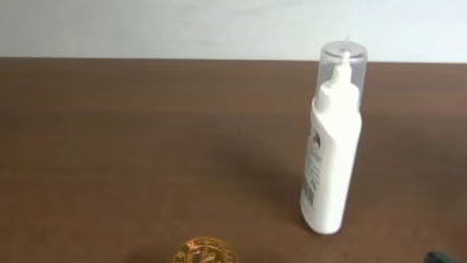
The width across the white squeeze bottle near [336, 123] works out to 0.032 m.
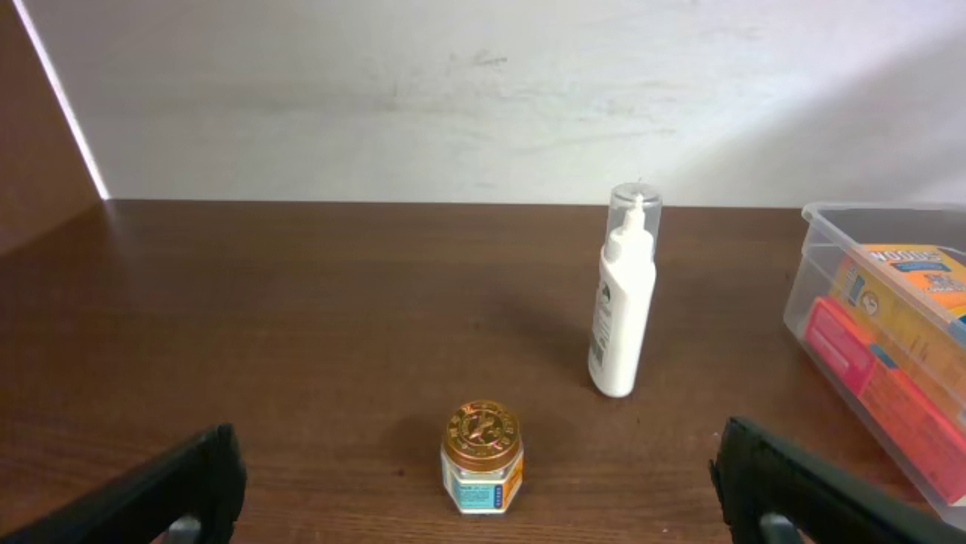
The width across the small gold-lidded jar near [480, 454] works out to 0.042 m.
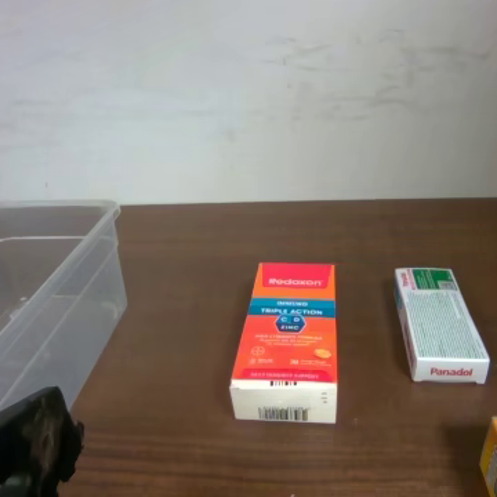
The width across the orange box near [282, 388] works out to 0.067 m.
